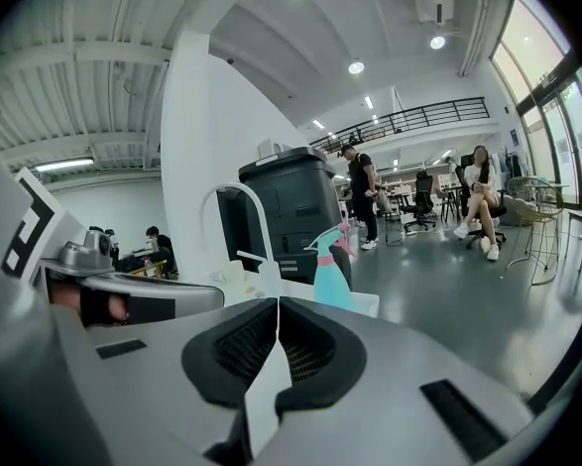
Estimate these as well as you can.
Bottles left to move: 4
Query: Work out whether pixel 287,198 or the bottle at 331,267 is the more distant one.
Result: Pixel 287,198
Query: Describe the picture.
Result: A wide-angle view past a gripper shows bottles near a large dark bin, with people and chairs in a bright, high-ceilinged workspace.
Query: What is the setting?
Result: A large, bright indoor workspace
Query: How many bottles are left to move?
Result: There are 4 bottles left to move.
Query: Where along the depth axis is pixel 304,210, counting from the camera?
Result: 29.2 inches
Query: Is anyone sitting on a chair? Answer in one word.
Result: Yes
